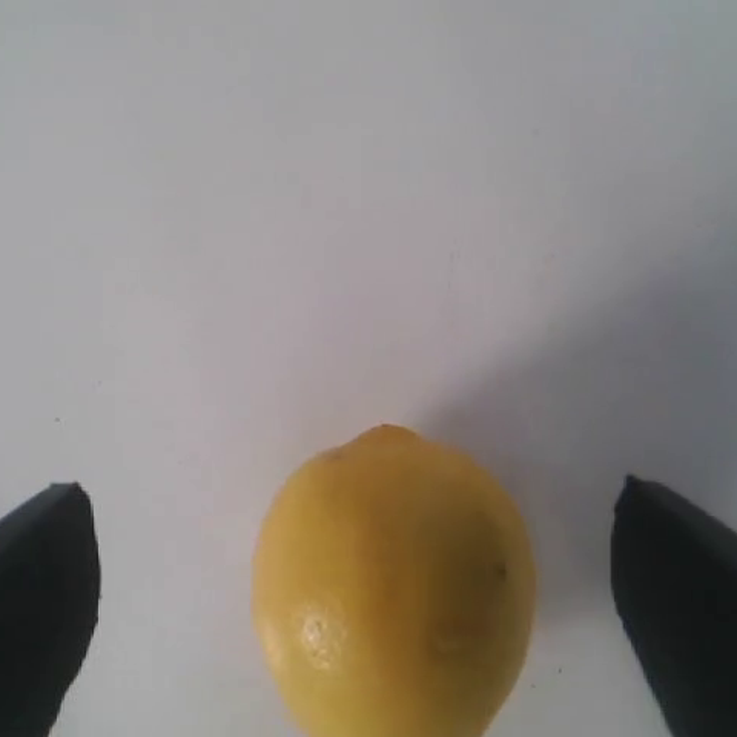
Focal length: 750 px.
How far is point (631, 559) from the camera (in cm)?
11.2
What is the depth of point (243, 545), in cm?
19.4
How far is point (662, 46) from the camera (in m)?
0.207
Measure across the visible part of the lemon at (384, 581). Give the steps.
Actual span ≈ 5.8 cm
Edge pixels: (254, 581), (535, 581)
Span in pixels = 535 - 254 = 281 px
